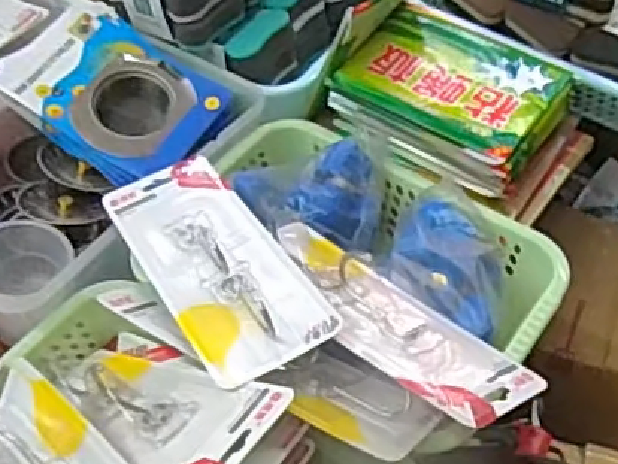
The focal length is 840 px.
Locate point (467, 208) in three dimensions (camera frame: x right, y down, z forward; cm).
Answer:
(13.2, -2.0, 69.2)

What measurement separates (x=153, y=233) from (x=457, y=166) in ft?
0.90

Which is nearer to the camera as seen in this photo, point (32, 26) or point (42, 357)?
point (42, 357)

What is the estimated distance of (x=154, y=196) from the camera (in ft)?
2.21

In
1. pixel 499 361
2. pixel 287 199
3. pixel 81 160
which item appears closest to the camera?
pixel 499 361

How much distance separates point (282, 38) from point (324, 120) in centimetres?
10.3

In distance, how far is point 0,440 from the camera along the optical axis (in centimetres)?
54.8

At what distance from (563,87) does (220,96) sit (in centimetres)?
32.1

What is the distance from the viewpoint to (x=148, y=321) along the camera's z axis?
57.2 cm

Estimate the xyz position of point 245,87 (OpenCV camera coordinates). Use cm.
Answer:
(-5.9, -13.6, 79.6)

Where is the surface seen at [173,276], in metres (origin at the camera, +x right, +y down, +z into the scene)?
(-0.096, 0.032, 0.600)

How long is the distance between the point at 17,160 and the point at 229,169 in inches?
8.67

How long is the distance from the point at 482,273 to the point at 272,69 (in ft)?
1.07

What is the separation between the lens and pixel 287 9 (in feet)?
2.86

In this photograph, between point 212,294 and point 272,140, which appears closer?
point 212,294

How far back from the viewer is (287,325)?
541 mm

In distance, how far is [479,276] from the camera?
2.124ft

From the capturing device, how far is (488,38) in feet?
2.68

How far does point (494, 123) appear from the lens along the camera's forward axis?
73.5cm

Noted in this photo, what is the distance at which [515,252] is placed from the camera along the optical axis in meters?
0.69

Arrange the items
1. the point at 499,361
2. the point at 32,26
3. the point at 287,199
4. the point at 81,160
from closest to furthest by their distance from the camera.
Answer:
the point at 499,361, the point at 287,199, the point at 81,160, the point at 32,26

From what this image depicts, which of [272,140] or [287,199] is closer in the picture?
[287,199]

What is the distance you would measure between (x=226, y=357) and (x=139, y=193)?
202mm
